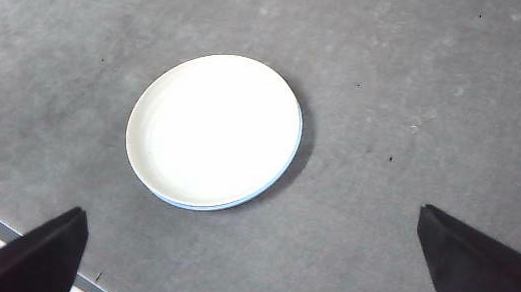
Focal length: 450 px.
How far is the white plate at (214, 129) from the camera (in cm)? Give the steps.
Physical size ≈ 19.9 cm
Edges: (142, 180), (286, 84)
Size in the image = √((286 - 142)² + (180 - 84)²) = 173 px
Distance from the camera = focal length × physical size / size in the image = 450 × 19.9 / 173 = 51.8 cm
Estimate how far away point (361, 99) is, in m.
0.534
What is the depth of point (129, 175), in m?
0.538
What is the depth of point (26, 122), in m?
0.622
